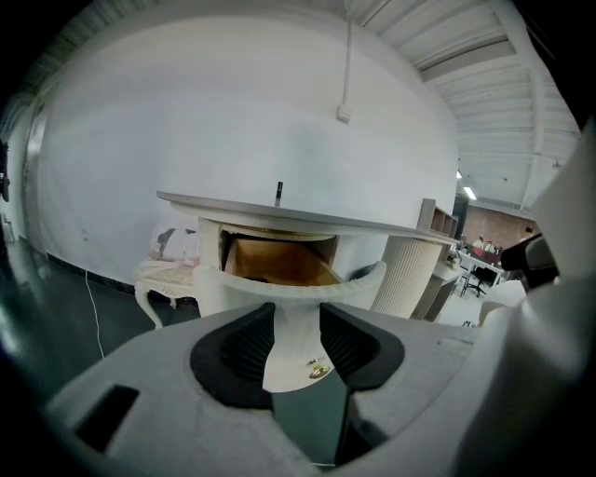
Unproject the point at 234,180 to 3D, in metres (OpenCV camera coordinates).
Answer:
(-0.312, -0.280, 0.629)

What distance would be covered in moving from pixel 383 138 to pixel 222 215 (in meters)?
1.14

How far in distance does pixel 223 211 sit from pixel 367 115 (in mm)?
1105

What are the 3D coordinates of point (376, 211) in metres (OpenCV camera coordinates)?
(0.557, -0.179, 0.912)

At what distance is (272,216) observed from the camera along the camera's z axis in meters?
0.14

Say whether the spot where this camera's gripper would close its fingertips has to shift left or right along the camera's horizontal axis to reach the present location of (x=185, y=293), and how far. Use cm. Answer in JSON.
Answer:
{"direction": "left", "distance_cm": 44.8}

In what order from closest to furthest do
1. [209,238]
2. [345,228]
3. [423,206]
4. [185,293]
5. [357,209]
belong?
[345,228] < [209,238] < [185,293] < [357,209] < [423,206]

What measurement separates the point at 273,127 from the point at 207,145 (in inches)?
13.41

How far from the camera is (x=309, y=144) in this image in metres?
0.68

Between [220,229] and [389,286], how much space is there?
772mm

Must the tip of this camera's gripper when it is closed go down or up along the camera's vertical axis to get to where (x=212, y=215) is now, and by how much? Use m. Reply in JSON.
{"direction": "up", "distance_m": 0.077}

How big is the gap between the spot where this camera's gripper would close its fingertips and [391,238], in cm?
70.4

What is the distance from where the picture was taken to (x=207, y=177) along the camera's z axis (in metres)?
0.59

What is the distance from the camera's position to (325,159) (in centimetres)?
72.1

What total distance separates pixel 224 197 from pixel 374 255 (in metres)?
1.09

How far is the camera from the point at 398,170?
2.873ft

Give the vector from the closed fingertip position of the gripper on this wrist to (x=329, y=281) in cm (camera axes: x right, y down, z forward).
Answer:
(5.4, 3.5, 15.6)

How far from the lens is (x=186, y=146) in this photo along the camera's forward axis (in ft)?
1.68

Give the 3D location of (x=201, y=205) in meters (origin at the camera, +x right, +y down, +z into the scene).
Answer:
(-0.100, -0.033, 0.128)

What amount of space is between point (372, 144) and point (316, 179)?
1.594 feet

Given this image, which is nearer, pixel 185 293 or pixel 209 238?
pixel 209 238

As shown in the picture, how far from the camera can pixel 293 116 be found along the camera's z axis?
23.97 inches

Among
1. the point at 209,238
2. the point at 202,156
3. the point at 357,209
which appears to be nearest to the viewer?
the point at 209,238

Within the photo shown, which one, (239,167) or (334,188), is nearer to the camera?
(239,167)

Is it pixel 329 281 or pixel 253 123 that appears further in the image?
pixel 253 123

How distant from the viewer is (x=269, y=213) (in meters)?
0.14

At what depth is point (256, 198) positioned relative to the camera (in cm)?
68.4
